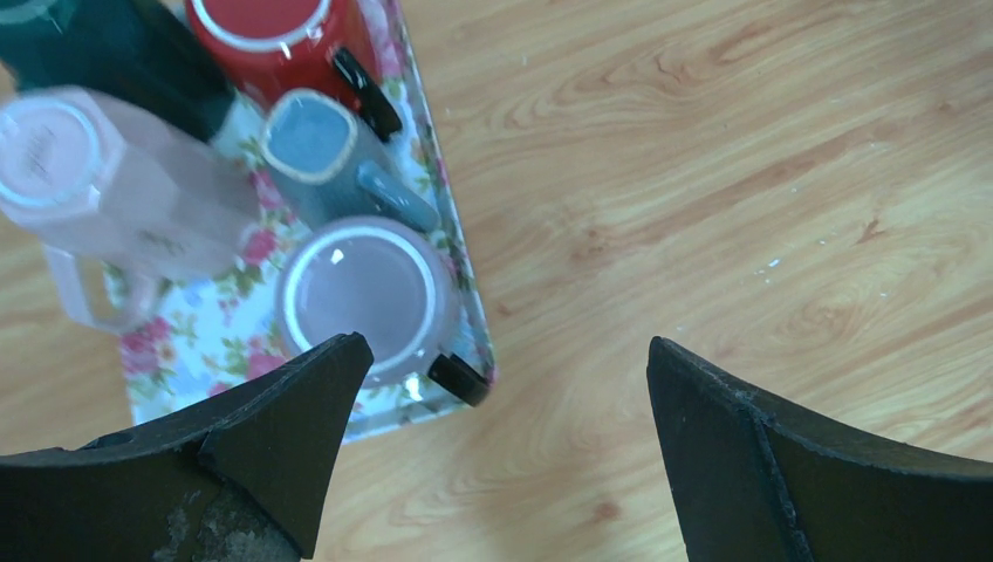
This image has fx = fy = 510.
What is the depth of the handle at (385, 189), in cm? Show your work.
Physical span ≈ 5.5 cm
Edges: (358, 168), (435, 228)
Span in pixels = √((435 − 358)² + (228 − 168)²) = 98 px
Depth = focal length × physical span / span in pixels = 510 × 5.5 / 98 = 28.6 cm
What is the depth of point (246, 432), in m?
0.085
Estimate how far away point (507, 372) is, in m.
0.323
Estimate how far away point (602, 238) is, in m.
0.337
